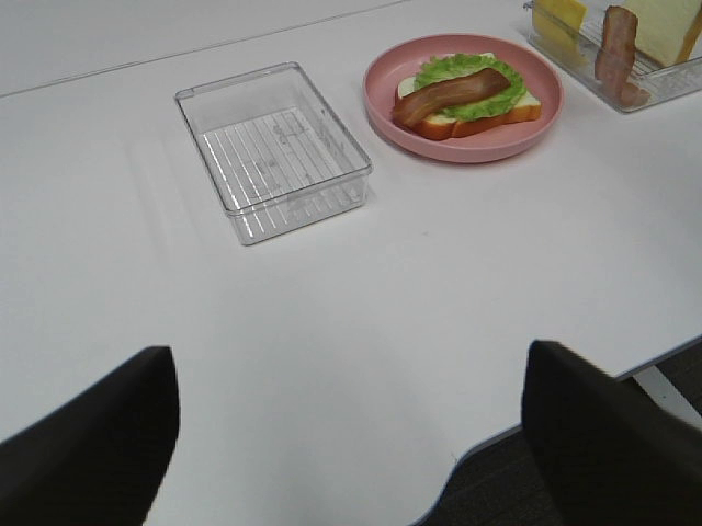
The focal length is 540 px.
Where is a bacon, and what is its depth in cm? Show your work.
Pixel: (472, 88)
Edges: (393, 116), (500, 74)
Size in the image = sqrt((500 - 393)^2 + (116 - 74)^2) = 115 px
True size ≈ 12.2 cm
Distance from the camera = focal length * true size / size in the image = 540 * 12.2 / 115 = 57.3 cm
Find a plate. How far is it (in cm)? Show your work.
Pixel: (502, 141)
Edges: (364, 98), (562, 98)
Size in the image = 562 - 364 = 198 px
True size ≈ 20.4 cm
Distance from the camera = focal length * true size / size in the image = 540 * 20.4 / 198 = 55.6 cm
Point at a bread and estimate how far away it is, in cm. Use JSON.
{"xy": [669, 30], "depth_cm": 61.1}
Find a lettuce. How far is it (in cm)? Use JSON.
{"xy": [459, 65], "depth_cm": 60.6}
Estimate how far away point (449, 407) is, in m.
0.375
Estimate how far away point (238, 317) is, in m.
0.427
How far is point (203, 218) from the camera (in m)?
0.498
